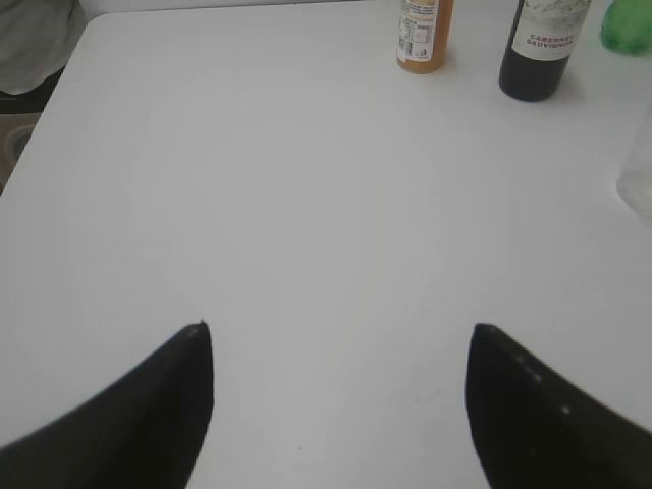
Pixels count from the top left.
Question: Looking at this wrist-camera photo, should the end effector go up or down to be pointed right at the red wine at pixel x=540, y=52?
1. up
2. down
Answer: 1. up

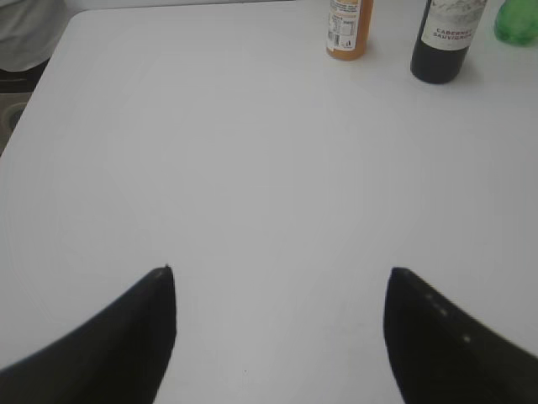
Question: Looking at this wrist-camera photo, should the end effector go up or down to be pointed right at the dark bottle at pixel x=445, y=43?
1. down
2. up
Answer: 2. up

